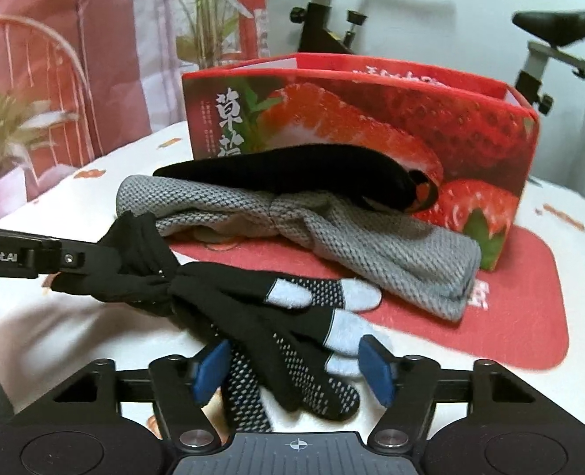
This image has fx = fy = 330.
real distance the white patterned tablecloth seen at <531, 229> to the grey knitted cloth seen at <355, 238>: 21 cm
the black glove seen at <244, 309> distance to camera: 16 cm
range to the grey knitted cloth seen at <355, 238>: 22 cm
